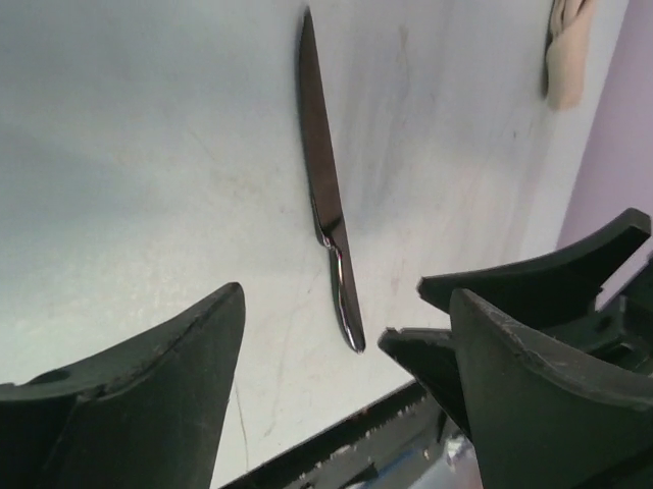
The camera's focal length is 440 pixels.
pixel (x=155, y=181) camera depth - 16.8 cm
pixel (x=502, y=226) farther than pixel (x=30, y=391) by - 43.2 cm
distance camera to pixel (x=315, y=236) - 24.7 cm
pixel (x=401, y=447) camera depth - 43.4 cm
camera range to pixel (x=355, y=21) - 22.4 cm
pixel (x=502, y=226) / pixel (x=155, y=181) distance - 42.3 cm
